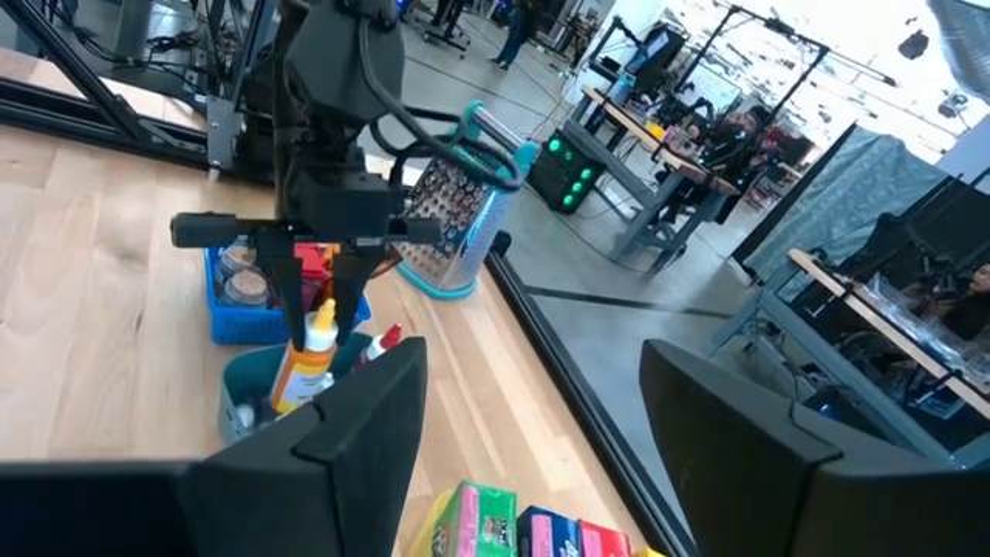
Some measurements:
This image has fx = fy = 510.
Q1. Which is the closer one to the gripper tips, the orange bottle located at (297, 386) or the blue basket located at (242, 325)?
A1. orange bottle

